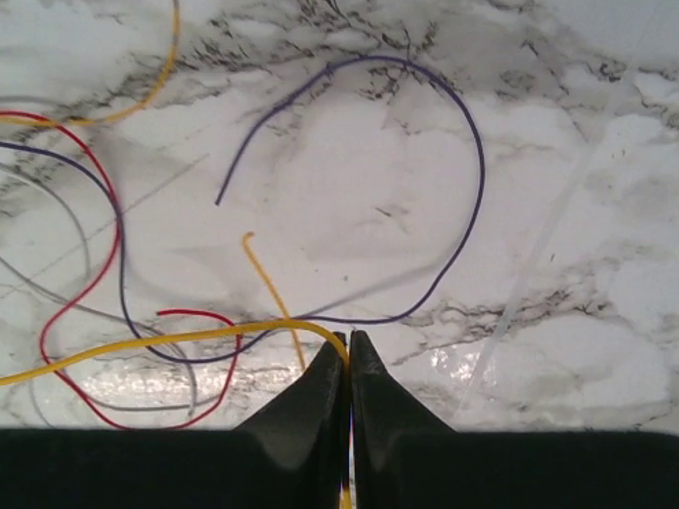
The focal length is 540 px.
- How far away does the spot at pixel (83, 102) sit from the point where this was shot? (in centimetres) Roughly is fine.
- 23 centimeters.
- Is the spot at pixel (308, 185) more than 50 centimeters from where the picture was taken? (Y/N)
- N.
- Range to the spot at pixel (546, 237)? (in centimetres) Roughly is fine.
- 24 centimeters.
- What's the depth to the spot at pixel (272, 176)? (in centimetres) Roughly is fine.
- 23 centimeters.
